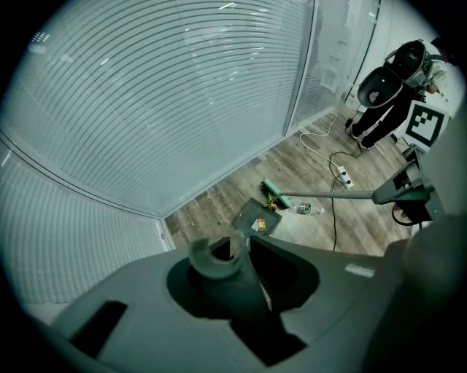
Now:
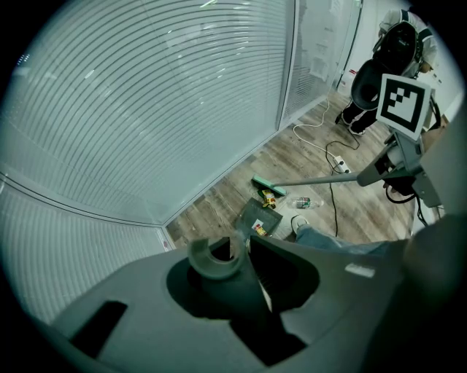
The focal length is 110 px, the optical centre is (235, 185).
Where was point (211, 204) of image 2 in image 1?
[213, 201]
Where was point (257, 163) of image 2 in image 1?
[262, 166]
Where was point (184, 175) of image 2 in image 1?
[190, 169]
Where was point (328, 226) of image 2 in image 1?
[326, 234]
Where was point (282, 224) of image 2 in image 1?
[281, 227]
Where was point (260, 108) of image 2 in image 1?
[270, 112]
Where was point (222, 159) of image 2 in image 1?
[229, 158]
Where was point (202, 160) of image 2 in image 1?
[209, 156]
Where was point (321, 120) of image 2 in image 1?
[327, 130]
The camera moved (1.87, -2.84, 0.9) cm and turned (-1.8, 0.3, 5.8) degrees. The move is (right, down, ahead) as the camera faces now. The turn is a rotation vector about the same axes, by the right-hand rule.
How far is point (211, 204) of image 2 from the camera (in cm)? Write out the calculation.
In image 1: (213, 201)
Lens distortion: small
With the camera's turn undone = (213, 201) rotated by (1.8, -0.3, -5.8) degrees = (214, 200)
Shift in y = 200 - 204 = -4 px, too small to triangulate
Depth by eye ≈ 76.2 cm
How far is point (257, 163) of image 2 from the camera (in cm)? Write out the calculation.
In image 1: (262, 166)
Lens distortion: small
With the camera's turn undone = (262, 166) rotated by (1.8, -0.3, -5.8) degrees = (259, 160)
Shift in y = 160 - 163 = -3 px, too small to triangulate
Depth by eye ≈ 83.0 cm
